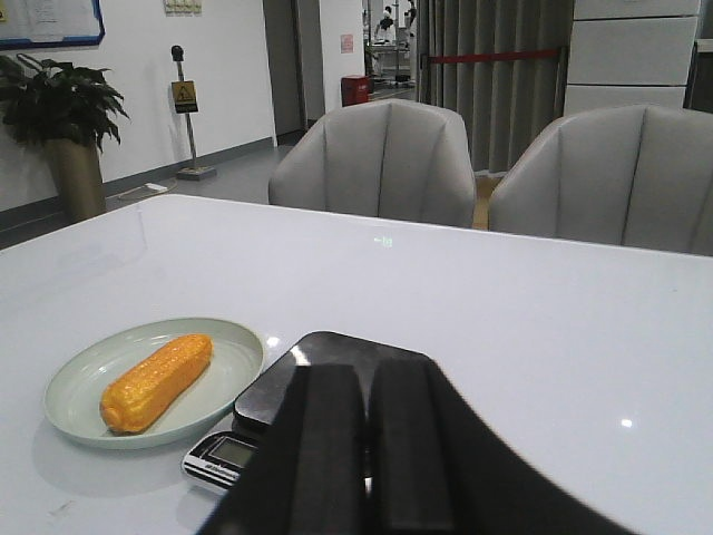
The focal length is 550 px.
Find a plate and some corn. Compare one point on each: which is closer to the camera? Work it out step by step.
Plate: pixel (75, 389), depth ≈ 52.2 cm
Corn: pixel (139, 396), depth ≈ 46.3 cm
Compare the depths: 46.3 < 52.2
Closer: corn
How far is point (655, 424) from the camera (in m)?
0.466
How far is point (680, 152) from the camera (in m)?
1.020
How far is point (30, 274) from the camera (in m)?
0.829
